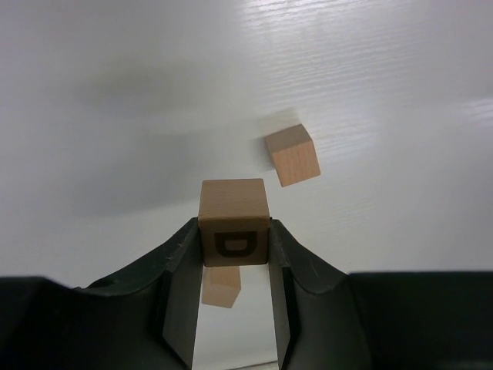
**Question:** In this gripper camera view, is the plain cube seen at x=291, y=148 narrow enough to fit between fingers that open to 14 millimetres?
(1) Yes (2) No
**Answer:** 2

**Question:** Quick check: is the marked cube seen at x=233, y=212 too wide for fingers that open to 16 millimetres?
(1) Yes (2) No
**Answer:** 1

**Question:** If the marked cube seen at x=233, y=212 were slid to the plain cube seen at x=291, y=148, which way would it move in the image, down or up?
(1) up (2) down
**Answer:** 1

